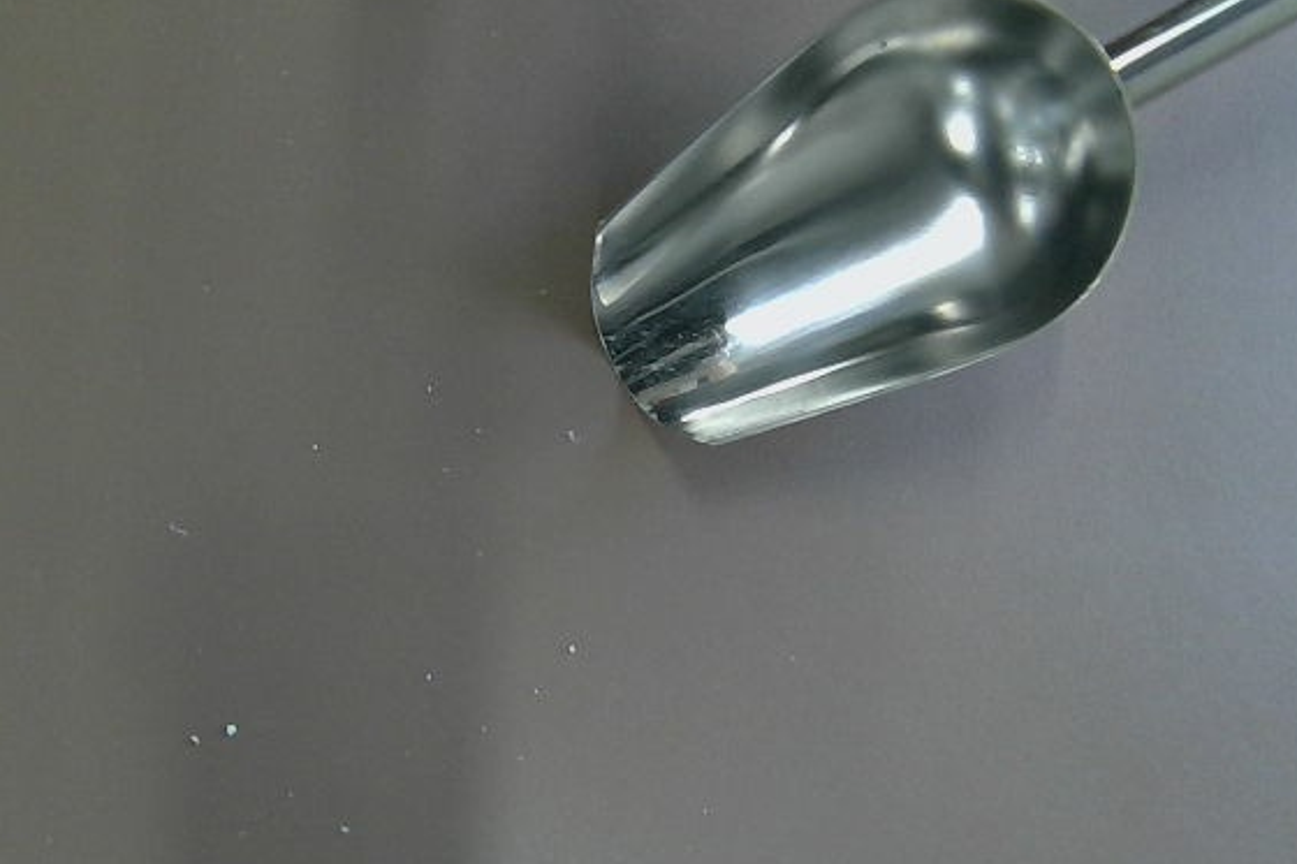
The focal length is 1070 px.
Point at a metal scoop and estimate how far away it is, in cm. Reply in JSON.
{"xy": [913, 198], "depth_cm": 29.4}
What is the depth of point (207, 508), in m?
0.31
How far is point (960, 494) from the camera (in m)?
0.32
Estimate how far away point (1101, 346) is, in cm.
31.9
